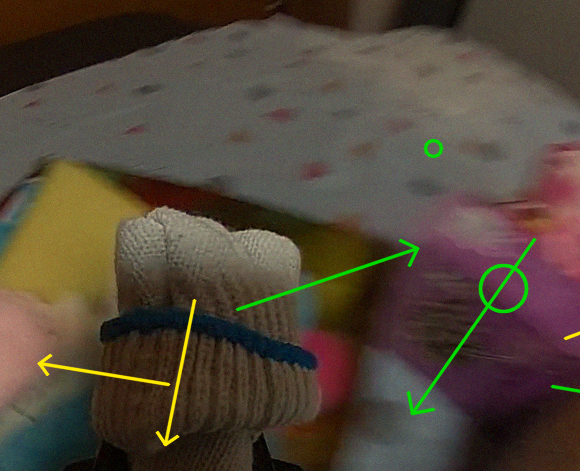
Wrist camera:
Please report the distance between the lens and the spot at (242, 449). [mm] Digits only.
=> 85
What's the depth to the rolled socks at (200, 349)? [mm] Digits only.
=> 84
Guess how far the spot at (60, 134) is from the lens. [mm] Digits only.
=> 464
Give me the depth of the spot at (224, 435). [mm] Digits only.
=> 84
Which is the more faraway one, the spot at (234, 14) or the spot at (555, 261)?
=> spot at (234, 14)
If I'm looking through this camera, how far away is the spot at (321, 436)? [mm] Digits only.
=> 252
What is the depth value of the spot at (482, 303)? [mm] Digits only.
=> 236
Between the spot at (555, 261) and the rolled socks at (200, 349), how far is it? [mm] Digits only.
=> 244
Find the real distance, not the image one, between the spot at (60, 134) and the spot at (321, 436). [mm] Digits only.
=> 420
